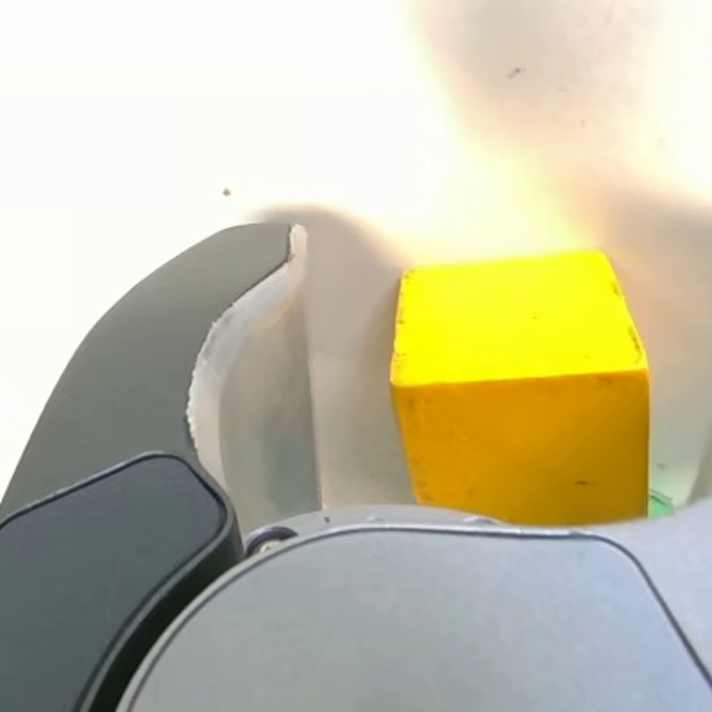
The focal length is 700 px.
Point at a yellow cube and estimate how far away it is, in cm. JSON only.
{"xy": [523, 383], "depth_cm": 11.0}
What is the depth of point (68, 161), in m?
0.151
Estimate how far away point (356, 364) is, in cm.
16.2
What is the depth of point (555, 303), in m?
0.124
